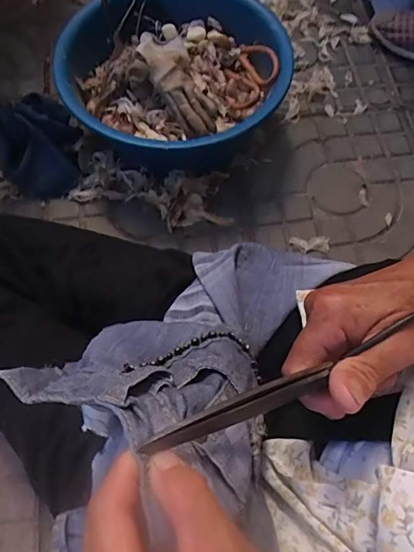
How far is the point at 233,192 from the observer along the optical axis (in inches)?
27.52

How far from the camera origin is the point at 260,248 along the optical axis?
42.5cm

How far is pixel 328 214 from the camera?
2.231 ft

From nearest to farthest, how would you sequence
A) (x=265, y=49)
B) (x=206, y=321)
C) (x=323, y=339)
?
1. (x=323, y=339)
2. (x=206, y=321)
3. (x=265, y=49)

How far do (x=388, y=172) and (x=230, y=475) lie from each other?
59.8 cm

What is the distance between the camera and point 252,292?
15.54 inches

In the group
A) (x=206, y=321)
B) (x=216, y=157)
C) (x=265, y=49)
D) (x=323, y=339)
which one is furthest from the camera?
(x=216, y=157)

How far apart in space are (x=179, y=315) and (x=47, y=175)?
1.352 ft

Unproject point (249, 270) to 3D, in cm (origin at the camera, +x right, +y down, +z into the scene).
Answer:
(3.8, -0.5, 40.7)

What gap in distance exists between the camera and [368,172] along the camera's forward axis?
2.265ft

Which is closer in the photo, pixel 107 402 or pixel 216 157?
pixel 107 402

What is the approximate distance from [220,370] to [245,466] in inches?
2.11

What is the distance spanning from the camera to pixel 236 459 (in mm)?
238

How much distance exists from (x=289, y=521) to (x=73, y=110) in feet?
1.773

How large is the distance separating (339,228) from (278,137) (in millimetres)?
186

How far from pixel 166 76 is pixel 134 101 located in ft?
0.256

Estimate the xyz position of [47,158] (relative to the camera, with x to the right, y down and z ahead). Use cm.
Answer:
(-24.2, -17.9, 67.5)

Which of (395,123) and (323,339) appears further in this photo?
(395,123)

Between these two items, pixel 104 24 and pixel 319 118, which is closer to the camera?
pixel 104 24

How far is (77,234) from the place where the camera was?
54.4 cm

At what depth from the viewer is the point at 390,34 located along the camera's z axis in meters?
0.742

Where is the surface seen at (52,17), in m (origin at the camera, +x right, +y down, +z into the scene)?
(-0.294, -0.491, 0.840)

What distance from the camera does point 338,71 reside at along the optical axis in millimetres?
760
